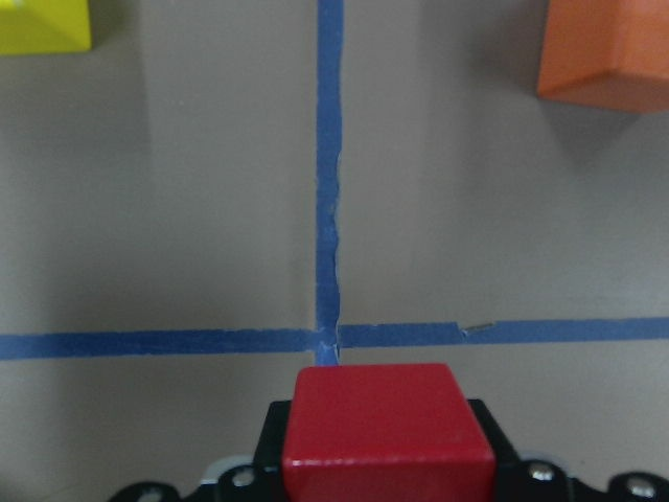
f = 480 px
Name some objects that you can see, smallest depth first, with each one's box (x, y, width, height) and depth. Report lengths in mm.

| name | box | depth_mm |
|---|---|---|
| yellow block | [0, 0, 91, 54] | 144 |
| orange block | [538, 0, 131, 113] | 154 |

